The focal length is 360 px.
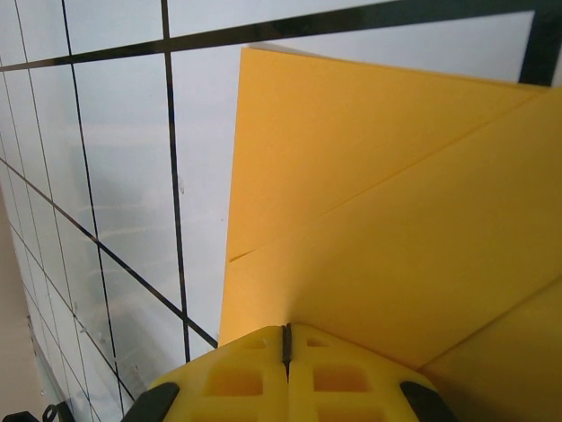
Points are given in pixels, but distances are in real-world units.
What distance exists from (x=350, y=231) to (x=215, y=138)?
5.1cm

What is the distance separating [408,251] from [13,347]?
2.477ft

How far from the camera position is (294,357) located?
0.071 m

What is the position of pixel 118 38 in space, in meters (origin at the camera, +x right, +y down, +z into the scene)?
(-0.062, -0.066, 0.134)

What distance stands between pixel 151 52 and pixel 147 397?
105 millimetres

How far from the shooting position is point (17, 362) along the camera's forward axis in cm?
61.2

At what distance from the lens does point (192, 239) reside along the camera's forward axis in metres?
0.124

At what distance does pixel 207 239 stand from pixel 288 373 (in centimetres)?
6.0

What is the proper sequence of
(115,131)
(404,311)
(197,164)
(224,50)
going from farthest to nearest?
(115,131) > (197,164) > (224,50) > (404,311)

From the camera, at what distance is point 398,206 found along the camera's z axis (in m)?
0.064

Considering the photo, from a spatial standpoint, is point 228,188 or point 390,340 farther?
point 228,188

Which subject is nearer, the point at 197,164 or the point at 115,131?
the point at 197,164

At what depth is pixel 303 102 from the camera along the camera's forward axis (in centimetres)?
7.5

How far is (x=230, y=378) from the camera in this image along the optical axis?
0.234 feet

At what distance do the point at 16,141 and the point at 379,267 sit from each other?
1.276 ft

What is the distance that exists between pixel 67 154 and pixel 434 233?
0.742 feet

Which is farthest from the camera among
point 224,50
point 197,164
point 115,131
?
point 115,131

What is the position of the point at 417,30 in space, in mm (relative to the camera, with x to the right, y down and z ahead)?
(22, -29, 56)

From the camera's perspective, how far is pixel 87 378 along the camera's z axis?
1.067 ft

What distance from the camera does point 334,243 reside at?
0.252ft

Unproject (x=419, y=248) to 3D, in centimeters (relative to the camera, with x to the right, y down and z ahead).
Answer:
(2.5, 0.7, 6.3)

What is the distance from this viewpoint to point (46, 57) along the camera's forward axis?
20.8 cm

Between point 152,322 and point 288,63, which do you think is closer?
point 288,63
